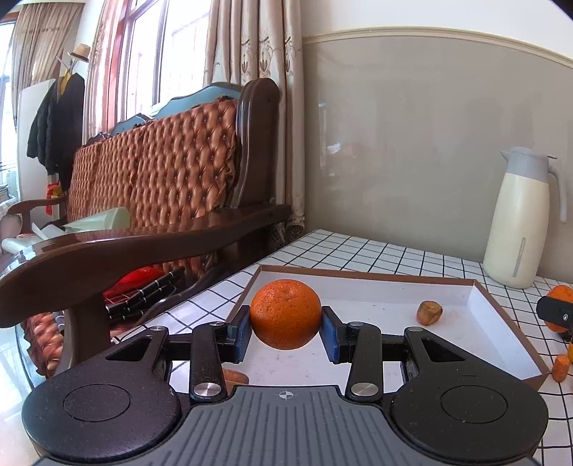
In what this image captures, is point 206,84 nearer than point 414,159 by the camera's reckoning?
No

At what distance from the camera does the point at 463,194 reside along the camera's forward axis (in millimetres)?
505

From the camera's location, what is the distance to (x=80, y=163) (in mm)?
1193

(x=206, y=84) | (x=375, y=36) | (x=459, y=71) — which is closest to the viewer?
(x=459, y=71)

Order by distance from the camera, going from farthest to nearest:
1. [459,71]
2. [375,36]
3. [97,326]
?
[375,36] > [459,71] > [97,326]

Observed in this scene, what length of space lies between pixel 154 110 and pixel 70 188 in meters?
0.828

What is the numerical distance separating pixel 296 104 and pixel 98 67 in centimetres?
158.7

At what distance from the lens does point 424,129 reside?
0.514 m

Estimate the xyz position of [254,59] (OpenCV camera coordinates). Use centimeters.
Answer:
(-8.7, -51.7, 60.4)

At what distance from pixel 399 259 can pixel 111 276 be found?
0.509 metres

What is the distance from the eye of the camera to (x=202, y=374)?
0.066 metres

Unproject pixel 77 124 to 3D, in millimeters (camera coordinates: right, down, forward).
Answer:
(-1508, -888, 1330)

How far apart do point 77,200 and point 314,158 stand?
137.3 centimetres

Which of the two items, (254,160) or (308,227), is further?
(308,227)

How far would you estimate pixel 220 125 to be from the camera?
1.945 ft

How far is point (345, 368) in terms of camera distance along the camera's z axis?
24.4 cm

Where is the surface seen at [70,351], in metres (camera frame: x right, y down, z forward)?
(-0.324, 0.156, 0.281)

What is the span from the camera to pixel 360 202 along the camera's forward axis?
0.652m

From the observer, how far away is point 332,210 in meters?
0.698

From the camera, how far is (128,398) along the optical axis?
0.163 feet

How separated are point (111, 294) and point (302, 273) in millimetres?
464

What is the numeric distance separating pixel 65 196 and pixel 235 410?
6.767 ft
